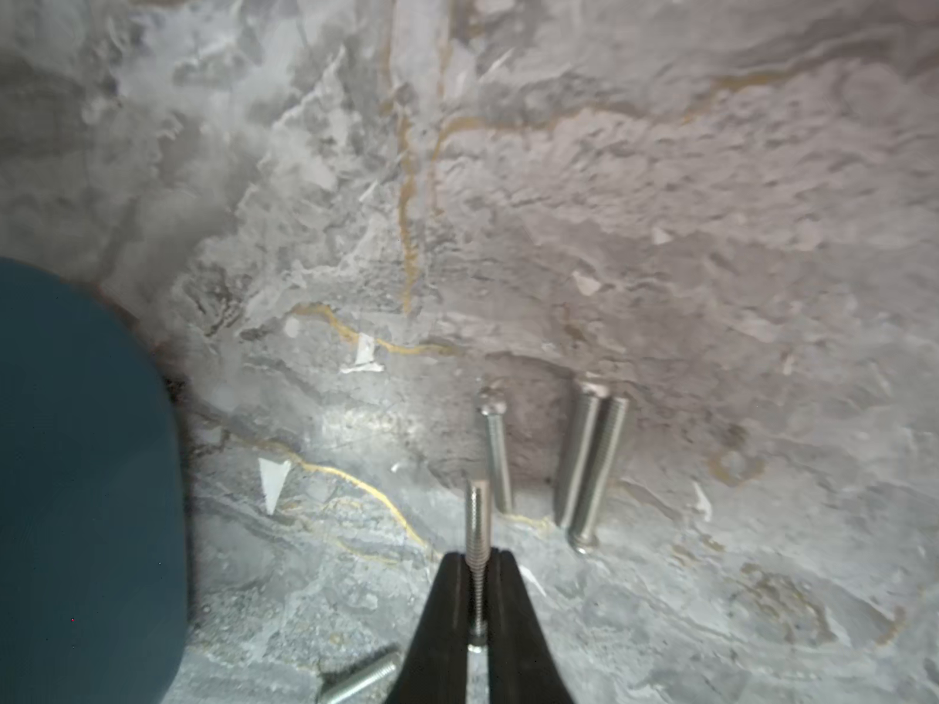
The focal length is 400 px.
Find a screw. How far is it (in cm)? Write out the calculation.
Pixel: (580, 536)
Edge pixels: (579, 552), (615, 396)
Size in the image = sqrt((615 - 579)^2 + (552 - 396)^2) = 160 px
Real size ≈ 4.2 cm
Depth = focal length * real size / size in the image = 400 * 4.2 / 160 = 10.5 cm
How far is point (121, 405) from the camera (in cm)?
9.0
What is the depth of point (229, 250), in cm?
10.0
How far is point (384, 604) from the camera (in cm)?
12.8
